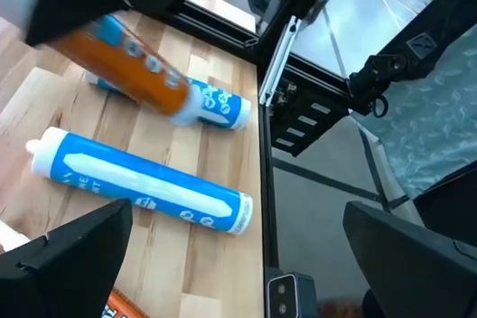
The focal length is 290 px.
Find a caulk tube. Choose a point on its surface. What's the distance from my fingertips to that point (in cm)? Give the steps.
Where the fingertips would meet: pixel (245, 216), depth ≈ 11.0 cm
Caulk tube: pixel (76, 161), depth ≈ 26.5 cm
Ahead = object depth − fingertip depth = 26.5 − 11.0 = 15.5 cm
Right of the fingertips ≈ -13.9 cm
Down from the fingertips ≈ -2.3 cm
Total distance = √(ahead² + right² + down²) = √(15.5² + (-13.9)² + (-2.3)²) = 20.9 cm
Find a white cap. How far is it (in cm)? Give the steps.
Location: (42, 148)
Edge pixels: (33, 171), (51, 126)
Size in the image = √((51 − 33)² + (171 − 126)²) = 48 px
Physical size ≈ 4.5 cm
Distance from the camera = focal length × physical size / size in the image = 290 × 4.5 / 48 = 27.2 cm
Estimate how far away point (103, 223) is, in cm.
8.4
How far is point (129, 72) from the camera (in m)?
0.241
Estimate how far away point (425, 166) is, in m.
2.005
